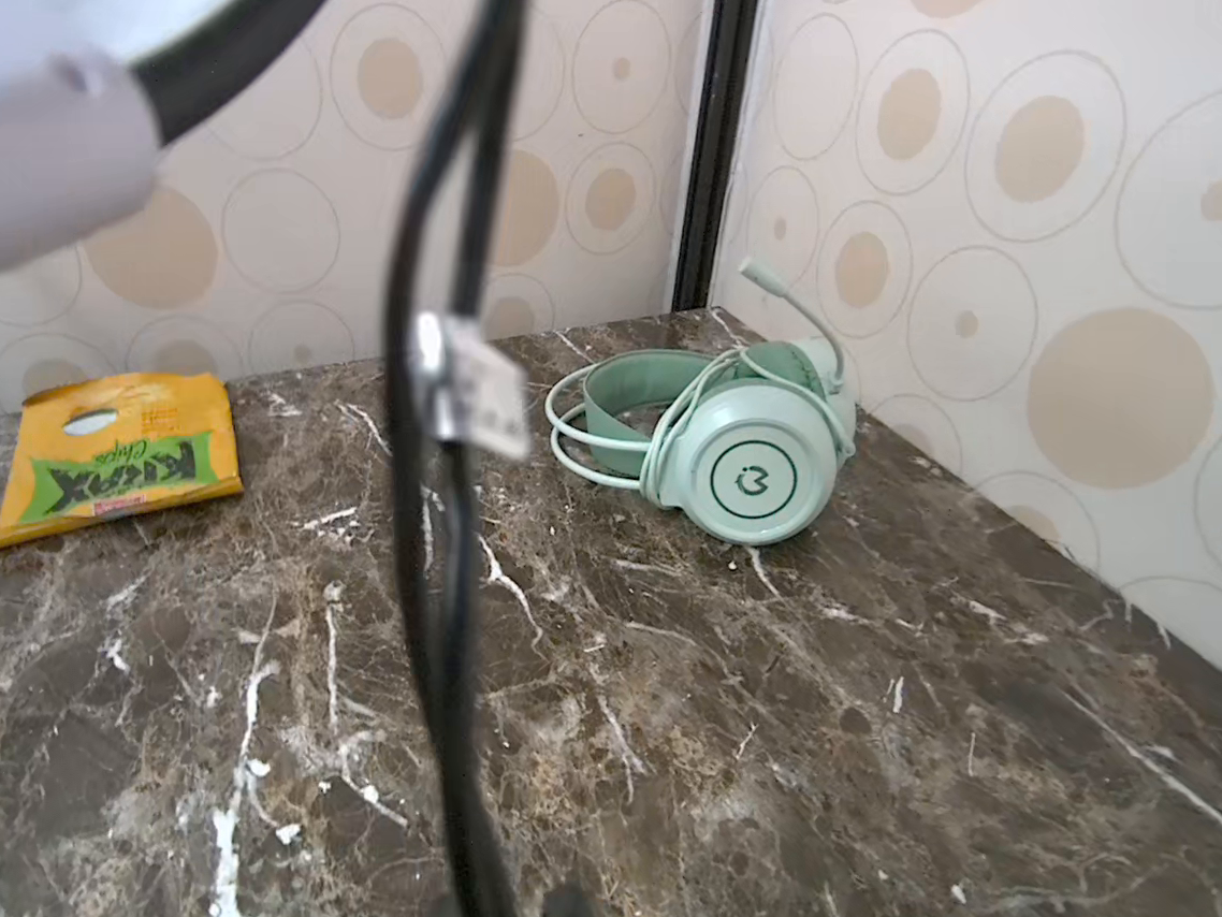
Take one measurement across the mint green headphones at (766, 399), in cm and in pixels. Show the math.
Actual size ≈ 16.9 cm
Edge pixels: (627, 489), (842, 350)
Size in the image = √((842 - 627)² + (489 - 350)²) = 256 px
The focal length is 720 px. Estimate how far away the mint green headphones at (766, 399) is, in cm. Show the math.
Depth = focal length × actual size / size in the image = 720 × 16.9 / 256 = 47.5 cm
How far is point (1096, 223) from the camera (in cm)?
44.5
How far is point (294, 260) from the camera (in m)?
0.685
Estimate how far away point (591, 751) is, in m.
0.366
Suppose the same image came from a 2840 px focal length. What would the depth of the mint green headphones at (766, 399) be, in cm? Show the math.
Depth = focal length × actual size / size in the image = 2840 × 16.9 / 256 = 187.5 cm
